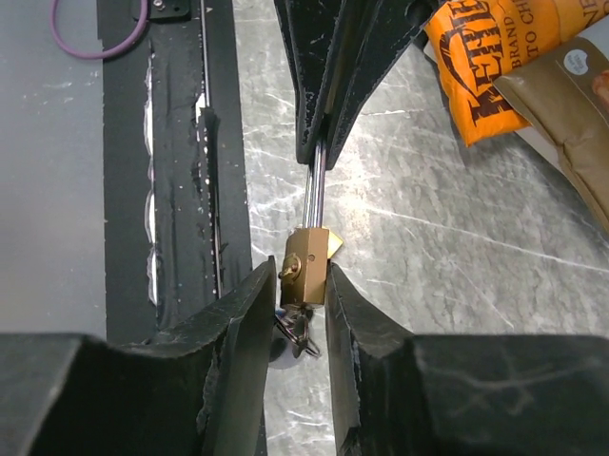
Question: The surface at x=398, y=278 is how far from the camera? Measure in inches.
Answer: The camera is 15.6 in from the surface at x=398, y=278.

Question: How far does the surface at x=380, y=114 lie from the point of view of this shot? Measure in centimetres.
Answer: That's 43.6 cm.

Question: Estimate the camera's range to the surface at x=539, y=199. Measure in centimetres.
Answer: Its depth is about 41.7 cm.

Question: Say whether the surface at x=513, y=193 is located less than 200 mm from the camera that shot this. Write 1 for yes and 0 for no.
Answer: 0

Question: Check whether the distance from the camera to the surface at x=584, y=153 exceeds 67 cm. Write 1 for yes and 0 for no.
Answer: 0

